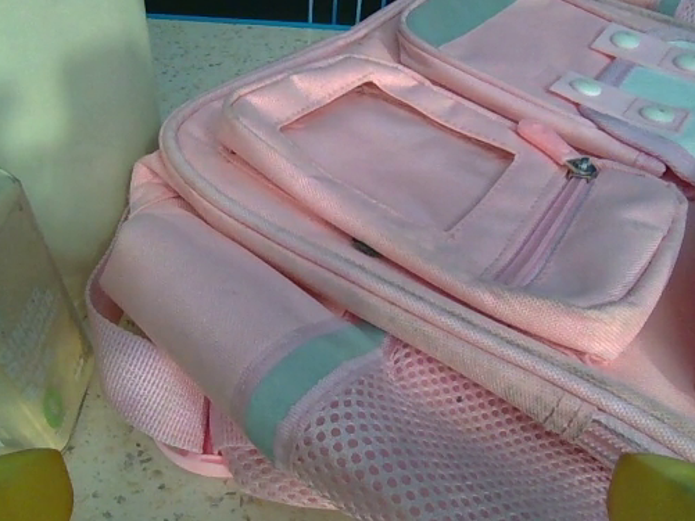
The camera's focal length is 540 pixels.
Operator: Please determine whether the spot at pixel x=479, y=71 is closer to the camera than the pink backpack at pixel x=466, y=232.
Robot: No.
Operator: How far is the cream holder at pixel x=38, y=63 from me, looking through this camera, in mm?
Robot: 145 mm.
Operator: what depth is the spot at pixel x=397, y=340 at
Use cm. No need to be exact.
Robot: 15 cm.
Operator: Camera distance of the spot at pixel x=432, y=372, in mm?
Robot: 151 mm.
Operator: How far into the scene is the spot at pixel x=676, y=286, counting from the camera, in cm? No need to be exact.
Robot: 17 cm.
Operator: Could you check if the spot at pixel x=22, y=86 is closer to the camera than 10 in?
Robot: Yes.
